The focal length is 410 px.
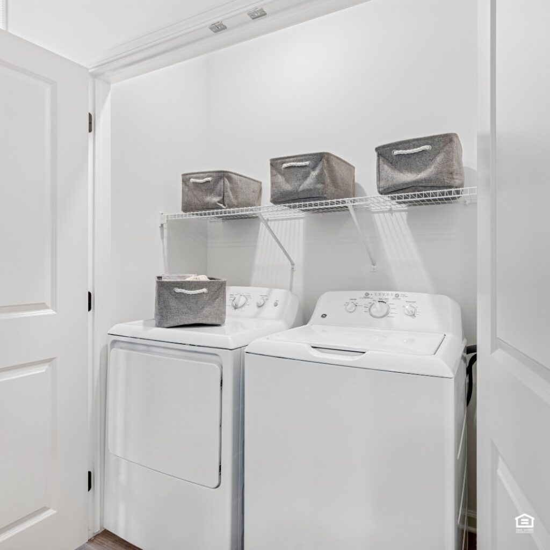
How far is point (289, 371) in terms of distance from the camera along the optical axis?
4.51 ft

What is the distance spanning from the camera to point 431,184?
1.58 meters

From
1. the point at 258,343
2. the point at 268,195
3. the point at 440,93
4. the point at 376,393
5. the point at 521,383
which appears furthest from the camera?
the point at 268,195

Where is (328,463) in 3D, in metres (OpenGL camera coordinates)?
(0.17, -0.60, -1.30)

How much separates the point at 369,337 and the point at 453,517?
599 mm

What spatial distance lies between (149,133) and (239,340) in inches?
50.4

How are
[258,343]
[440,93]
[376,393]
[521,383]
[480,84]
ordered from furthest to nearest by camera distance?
[440,93] → [258,343] → [376,393] → [480,84] → [521,383]

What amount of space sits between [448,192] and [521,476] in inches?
49.9

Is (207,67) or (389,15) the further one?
(207,67)

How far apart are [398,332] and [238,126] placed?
1.57 metres

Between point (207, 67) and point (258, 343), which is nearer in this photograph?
point (258, 343)

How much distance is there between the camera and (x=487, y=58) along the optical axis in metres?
0.83

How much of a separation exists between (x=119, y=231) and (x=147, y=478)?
1.10 meters

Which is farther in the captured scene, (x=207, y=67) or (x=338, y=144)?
(x=207, y=67)

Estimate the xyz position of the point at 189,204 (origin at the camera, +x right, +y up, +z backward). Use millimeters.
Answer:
(-448, 366, -2146)

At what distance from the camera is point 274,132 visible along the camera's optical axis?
2.35m

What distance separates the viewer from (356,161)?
211 centimetres

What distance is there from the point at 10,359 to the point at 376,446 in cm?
130

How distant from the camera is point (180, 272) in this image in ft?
7.78

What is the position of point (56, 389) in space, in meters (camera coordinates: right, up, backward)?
(-0.88, -0.46, -1.64)

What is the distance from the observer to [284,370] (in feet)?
4.55

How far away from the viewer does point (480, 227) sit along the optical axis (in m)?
0.89

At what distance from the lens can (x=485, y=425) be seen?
33.9 inches
